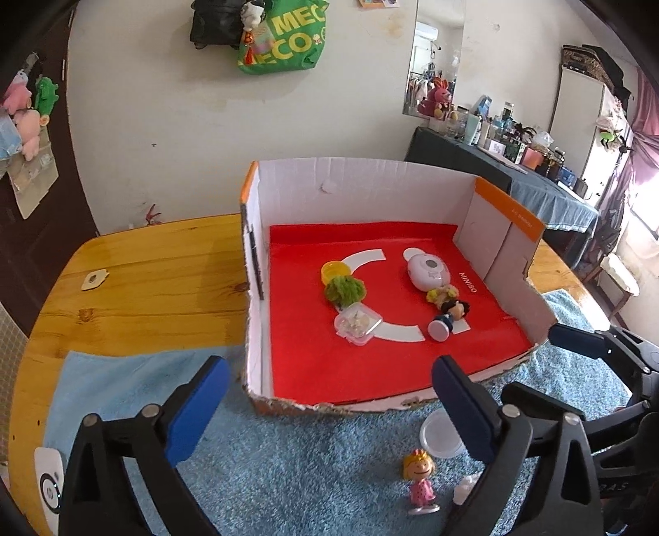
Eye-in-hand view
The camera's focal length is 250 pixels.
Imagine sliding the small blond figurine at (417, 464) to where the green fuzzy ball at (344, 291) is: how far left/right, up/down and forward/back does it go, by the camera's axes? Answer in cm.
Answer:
4.4 to the left; 11.2 up; 9.6 forward
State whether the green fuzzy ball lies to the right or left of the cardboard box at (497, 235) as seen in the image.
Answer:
left
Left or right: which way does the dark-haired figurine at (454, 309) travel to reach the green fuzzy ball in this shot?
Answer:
left
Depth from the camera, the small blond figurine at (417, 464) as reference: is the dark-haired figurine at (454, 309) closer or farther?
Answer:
farther
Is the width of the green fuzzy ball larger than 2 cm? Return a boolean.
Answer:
true
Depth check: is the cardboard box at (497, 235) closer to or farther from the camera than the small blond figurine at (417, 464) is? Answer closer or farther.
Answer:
farther
